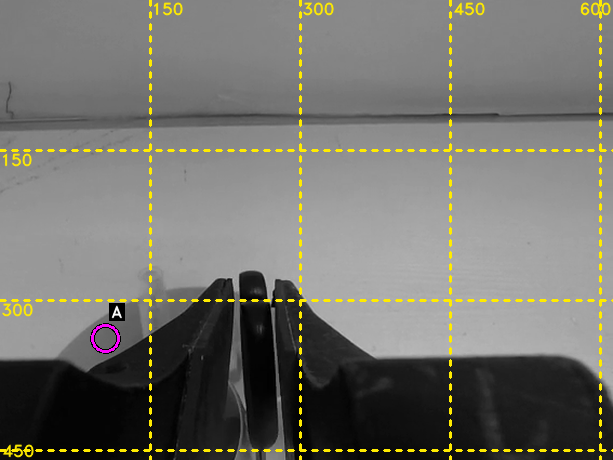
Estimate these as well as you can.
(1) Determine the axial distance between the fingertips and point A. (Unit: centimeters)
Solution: 1.7 centimetres
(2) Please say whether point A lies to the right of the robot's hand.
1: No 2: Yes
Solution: 1
